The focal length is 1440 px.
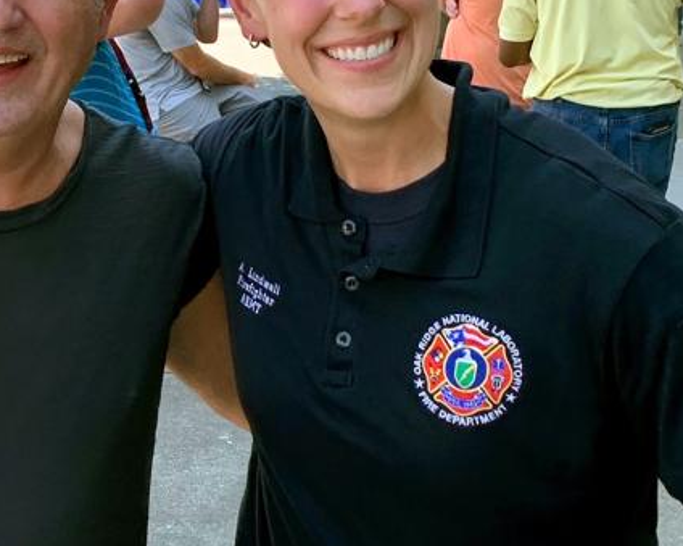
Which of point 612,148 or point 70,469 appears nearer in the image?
point 70,469

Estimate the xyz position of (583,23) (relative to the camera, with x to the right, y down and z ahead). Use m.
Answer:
(0.94, -0.97, 5.68)

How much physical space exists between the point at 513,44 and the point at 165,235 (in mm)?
4498

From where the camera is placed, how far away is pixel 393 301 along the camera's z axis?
1.66 meters

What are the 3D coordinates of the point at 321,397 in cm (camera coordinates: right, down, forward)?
(-2, 14, 170)

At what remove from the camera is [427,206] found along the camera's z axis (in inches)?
65.6

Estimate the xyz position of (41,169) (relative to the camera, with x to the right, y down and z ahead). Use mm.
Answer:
(-363, -124, 1718)

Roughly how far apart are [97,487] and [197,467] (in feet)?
10.2

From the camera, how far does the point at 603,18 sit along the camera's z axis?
568 cm

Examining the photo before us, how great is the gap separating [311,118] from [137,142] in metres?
0.23

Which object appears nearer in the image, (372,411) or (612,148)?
(372,411)

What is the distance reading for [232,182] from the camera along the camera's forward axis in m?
1.86

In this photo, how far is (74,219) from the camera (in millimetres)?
1714

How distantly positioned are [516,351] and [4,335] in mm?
575

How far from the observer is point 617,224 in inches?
63.2

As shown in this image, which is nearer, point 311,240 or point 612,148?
point 311,240

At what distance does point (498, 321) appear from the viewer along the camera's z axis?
1.62m

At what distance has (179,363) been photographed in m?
2.05

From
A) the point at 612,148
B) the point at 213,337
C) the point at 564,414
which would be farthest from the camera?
the point at 612,148

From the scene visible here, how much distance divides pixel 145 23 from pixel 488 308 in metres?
1.41

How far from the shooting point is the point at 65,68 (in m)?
1.73

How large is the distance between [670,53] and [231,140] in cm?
412

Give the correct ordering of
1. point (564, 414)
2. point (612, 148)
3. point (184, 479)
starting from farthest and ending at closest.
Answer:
1. point (612, 148)
2. point (184, 479)
3. point (564, 414)
